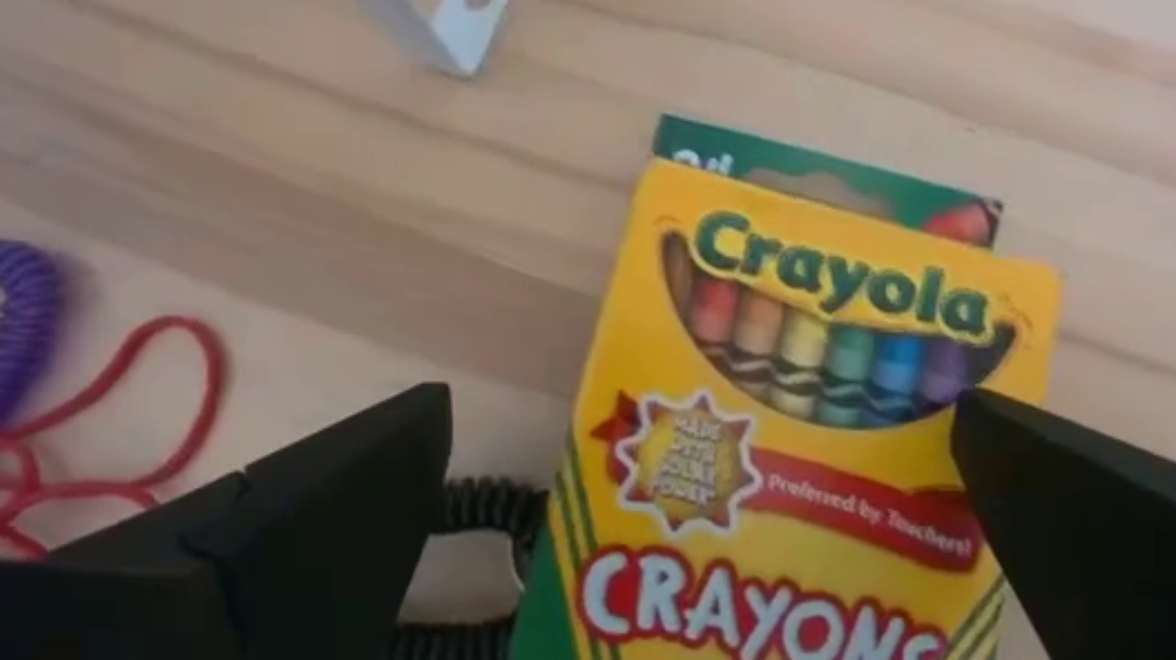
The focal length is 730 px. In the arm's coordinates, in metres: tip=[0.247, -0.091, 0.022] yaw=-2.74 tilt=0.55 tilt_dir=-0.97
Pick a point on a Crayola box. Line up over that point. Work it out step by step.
Crayola box: at (788, 440)
Spot straight below the gripper: (719, 413)
Error right in the image ≈ 0.011 m
Error up in the image ≈ -0.003 m
Image right, in the arm's axes = (cos(yaw), sin(yaw)) = (cos(-2.74), sin(-2.74)) = (-0.920, -0.391)
Image up, in the arm's axes = (-sin(yaw), cos(yaw)) = (0.391, -0.920)
Move = error right × image right + error up × image up = 0.011 × (-0.920, -0.391) + (-0.003) × (0.391, -0.920) = (-0.011, -0.002) m
New position = tip + move = (0.247, -0.091) + (-0.011, -0.002) = (0.236, -0.093) m
Distance to move = √((-0.011)² + (-0.002)²) = 0.011 m
Already lined up (within 0.02 m)? 0.011 < 0.02, so yes
